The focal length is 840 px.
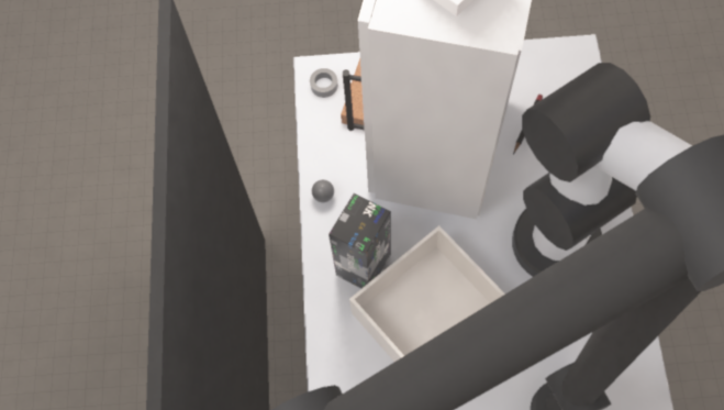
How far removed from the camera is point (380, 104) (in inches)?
45.05

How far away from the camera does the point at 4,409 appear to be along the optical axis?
2.251 metres

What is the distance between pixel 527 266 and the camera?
135.4cm

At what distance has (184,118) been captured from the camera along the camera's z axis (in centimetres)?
141.2

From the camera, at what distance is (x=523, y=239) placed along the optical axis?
1.366 metres

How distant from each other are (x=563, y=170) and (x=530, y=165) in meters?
0.381

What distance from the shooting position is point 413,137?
1208 mm

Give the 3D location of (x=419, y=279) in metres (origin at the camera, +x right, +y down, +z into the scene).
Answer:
(0.094, 0.123, 1.377)

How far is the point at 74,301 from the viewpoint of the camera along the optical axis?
236.6 centimetres

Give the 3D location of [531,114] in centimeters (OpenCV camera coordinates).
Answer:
(21.5, -11.4, 106.8)

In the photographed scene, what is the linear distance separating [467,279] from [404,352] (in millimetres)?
160

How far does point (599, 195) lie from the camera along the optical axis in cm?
115.3

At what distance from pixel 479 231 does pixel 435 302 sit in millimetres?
148

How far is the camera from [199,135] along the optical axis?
1.537 m

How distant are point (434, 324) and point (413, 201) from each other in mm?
212

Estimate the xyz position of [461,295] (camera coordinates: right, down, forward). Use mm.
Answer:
(163, 147, 1364)

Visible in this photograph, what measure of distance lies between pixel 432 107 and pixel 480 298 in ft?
1.265

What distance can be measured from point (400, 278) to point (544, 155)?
0.378 metres
